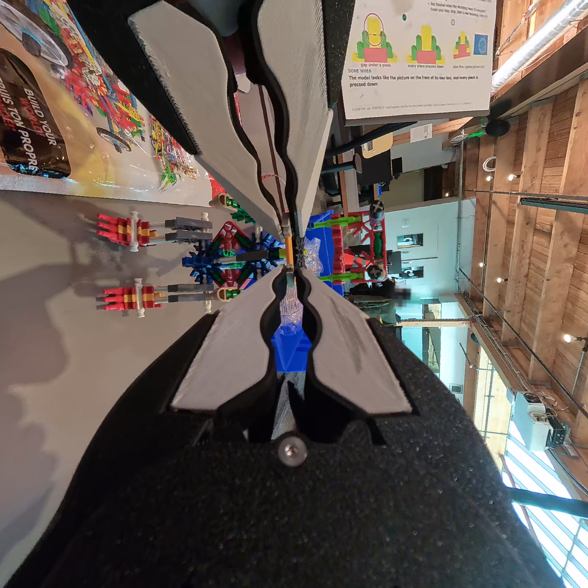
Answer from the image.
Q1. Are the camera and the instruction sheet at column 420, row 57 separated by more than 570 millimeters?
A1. Nope.

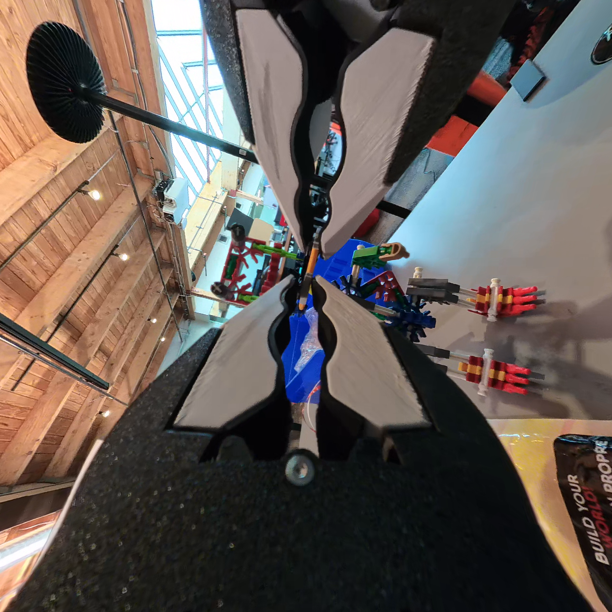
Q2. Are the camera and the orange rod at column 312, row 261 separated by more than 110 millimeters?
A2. Yep.

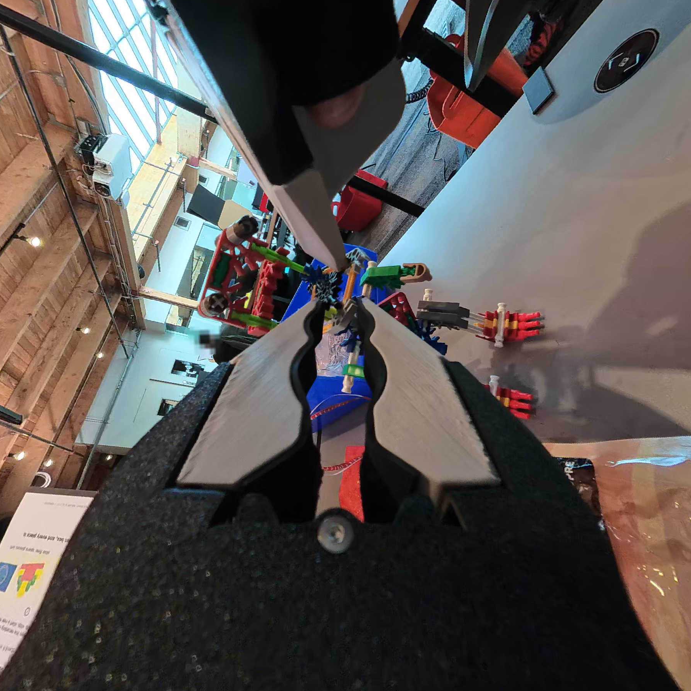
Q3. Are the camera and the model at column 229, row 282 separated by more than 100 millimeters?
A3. Yep.

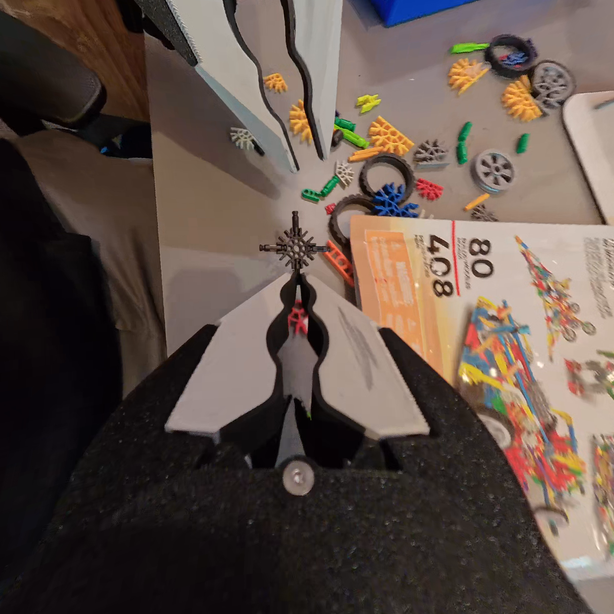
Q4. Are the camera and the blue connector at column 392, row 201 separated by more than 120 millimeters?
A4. Yep.

